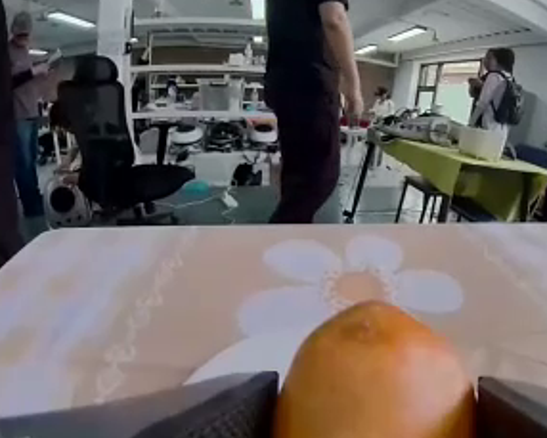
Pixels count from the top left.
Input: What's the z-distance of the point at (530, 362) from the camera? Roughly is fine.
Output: Estimated at 0.12 metres.
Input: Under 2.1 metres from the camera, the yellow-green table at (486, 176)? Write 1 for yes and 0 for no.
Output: 1
